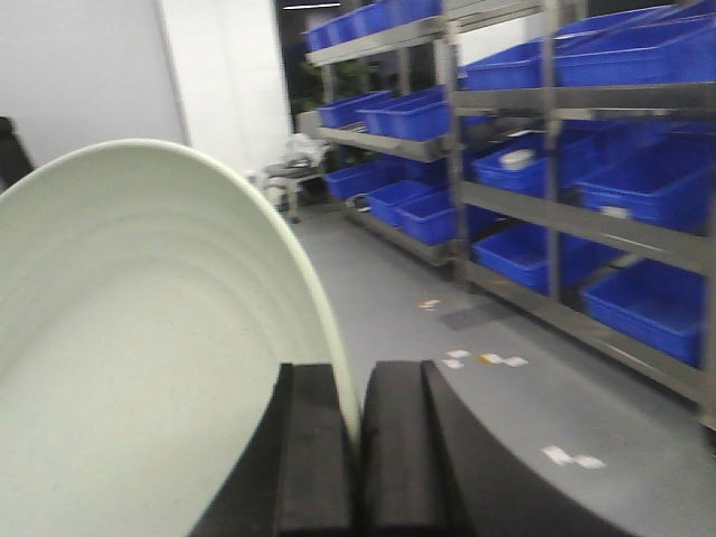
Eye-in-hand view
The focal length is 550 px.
(1) Camera distance of the green plate at (145, 335)?
Solution: About 0.18m
(2) Quick sanity check: the spot at pixel (469, 283) more than 1m out from the camera?
Solution: Yep
(3) The spot at pixel (388, 351) is how far from the green plate at (145, 335)?
Solution: About 2.13m
(4) Is the separation between the spot at pixel (388, 351) and the camera under 5m?
Solution: Yep
